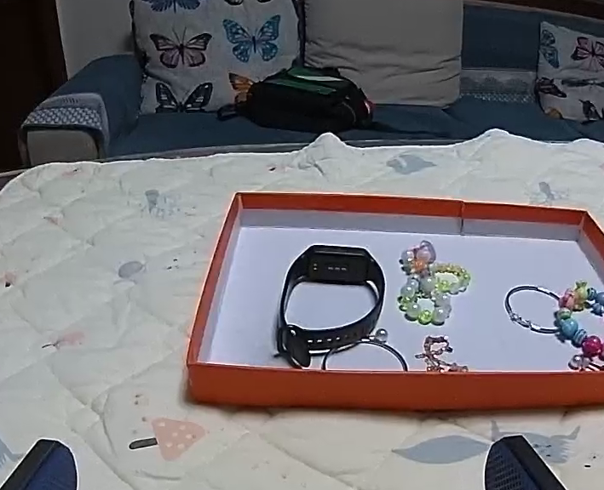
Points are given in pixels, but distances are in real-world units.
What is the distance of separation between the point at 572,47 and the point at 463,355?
6.931 feet

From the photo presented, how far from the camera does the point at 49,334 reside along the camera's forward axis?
32.2cm

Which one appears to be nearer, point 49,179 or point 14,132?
point 49,179

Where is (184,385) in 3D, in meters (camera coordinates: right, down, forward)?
(-0.066, 0.079, 0.281)

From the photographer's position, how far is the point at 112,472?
0.763 feet

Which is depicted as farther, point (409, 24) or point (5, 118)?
point (5, 118)

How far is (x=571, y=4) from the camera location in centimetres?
217.4

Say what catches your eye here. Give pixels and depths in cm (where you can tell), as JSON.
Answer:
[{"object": "black watch band", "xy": [324, 300]}, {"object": "multicoloured bead bracelet", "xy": [601, 327]}, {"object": "thin silver bangle", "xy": [528, 307]}, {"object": "orange tray", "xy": [434, 390], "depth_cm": 25.8}, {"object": "green bead bracelet", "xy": [434, 282]}, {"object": "sofa", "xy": [491, 74], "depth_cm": 200.6}]

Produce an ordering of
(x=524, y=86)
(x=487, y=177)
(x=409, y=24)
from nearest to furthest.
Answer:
(x=487, y=177) < (x=409, y=24) < (x=524, y=86)

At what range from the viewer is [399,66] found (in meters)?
1.86

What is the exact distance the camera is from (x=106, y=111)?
144.8 cm

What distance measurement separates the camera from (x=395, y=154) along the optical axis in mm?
566

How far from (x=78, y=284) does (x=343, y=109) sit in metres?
1.32

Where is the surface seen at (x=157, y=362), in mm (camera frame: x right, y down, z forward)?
(-86, 70, 298)

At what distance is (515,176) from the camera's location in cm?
51.5

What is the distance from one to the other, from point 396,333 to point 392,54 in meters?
1.74

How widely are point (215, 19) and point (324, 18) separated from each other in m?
0.40

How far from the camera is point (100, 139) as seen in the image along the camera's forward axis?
136.9cm
